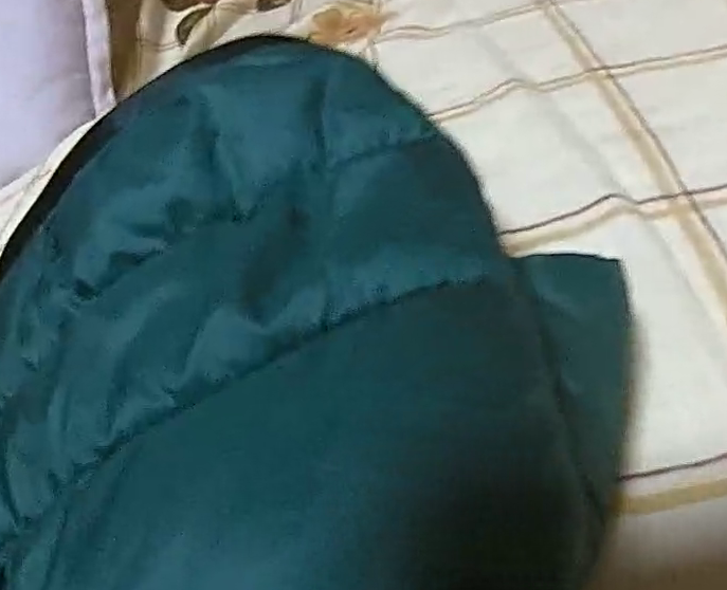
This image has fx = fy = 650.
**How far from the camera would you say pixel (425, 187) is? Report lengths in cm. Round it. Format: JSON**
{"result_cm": 12}

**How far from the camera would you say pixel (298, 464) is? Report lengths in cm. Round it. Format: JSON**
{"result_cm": 8}

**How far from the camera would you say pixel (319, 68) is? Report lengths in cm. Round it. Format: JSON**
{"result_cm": 14}

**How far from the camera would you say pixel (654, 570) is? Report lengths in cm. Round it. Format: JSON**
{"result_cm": 12}

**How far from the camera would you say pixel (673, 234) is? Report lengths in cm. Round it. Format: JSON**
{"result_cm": 19}

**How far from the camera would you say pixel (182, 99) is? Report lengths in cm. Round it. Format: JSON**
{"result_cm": 14}

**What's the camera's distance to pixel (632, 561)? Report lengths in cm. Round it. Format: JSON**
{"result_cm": 13}

